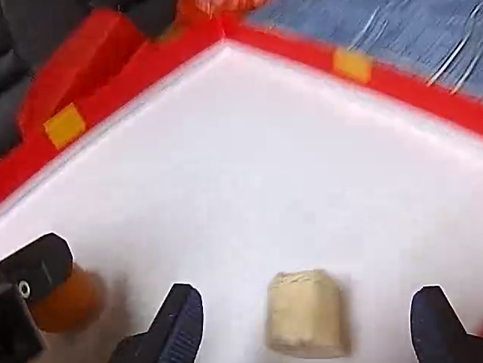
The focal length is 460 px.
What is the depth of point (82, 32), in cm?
81.3
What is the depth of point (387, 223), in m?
0.202
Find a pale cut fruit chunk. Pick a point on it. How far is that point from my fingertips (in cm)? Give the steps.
Where the fingertips would meet: pixel (308, 302), depth ≈ 12.9 cm
Pale cut fruit chunk: pixel (308, 324), depth ≈ 15.7 cm
Ahead = object depth − fingertip depth = 15.7 − 12.9 = 2.8 cm
Right of the fingertips ≈ 0.1 cm
Down from the fingertips ≈ 1.6 cm
Distance = √(ahead² + right² + down²) = √(2.8² + 0.1² + 1.6²) = 3.2 cm
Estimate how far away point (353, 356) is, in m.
0.161
